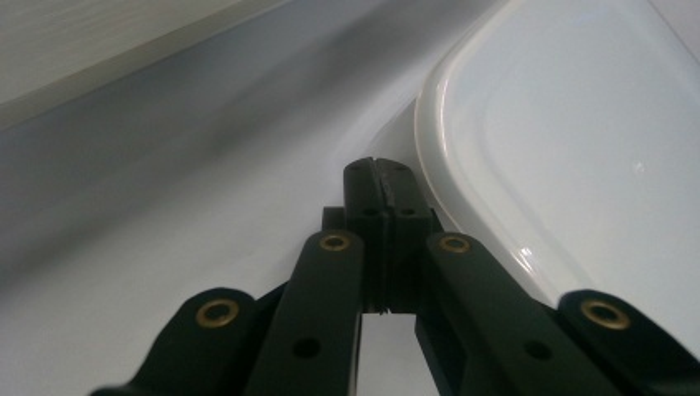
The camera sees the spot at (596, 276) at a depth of 17.4 cm.
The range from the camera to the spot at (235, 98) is 13.2 cm.
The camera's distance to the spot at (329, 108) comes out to 14.5 cm.
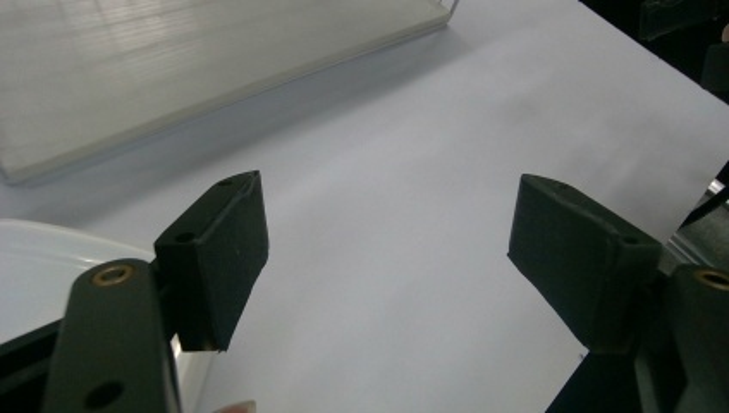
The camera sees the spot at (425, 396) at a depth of 21.3 cm.
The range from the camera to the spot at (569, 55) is 42.6 cm.
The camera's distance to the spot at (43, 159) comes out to 21.8 cm.
